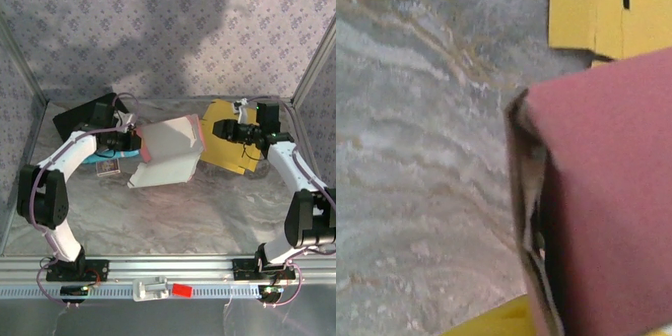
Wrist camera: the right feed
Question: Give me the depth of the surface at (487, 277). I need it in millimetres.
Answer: approximately 234 millimetres

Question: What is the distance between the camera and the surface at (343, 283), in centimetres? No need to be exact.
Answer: approximately 20 centimetres

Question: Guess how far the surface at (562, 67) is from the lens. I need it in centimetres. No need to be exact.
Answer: approximately 28 centimetres

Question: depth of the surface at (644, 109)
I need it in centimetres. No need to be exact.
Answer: approximately 6 centimetres

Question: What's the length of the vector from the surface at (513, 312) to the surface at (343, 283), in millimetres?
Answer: approximately 147 millimetres

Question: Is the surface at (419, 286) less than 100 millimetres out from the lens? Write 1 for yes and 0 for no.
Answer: 0

